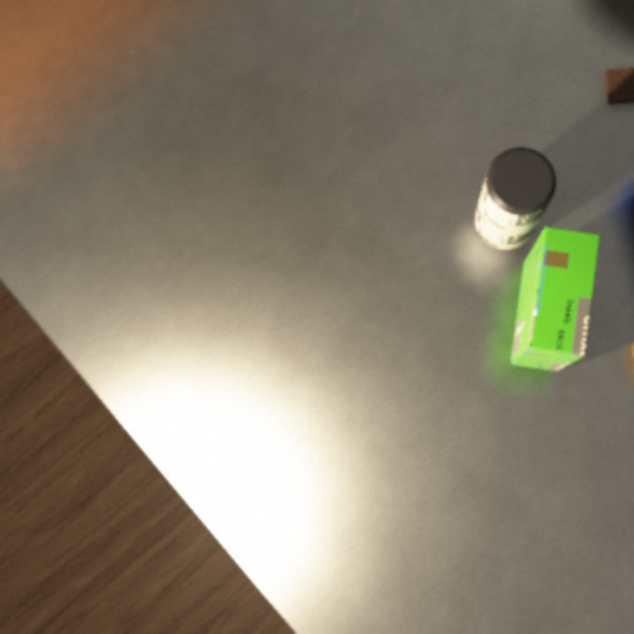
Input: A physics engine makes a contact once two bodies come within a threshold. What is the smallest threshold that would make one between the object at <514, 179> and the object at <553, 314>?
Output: 0.014 metres
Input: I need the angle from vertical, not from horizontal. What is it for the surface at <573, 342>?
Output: 89 deg
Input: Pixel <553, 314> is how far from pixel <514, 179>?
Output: 0.107 metres
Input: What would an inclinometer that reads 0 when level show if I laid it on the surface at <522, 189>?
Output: 0 deg
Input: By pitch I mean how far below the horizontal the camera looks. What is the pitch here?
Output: 81 deg
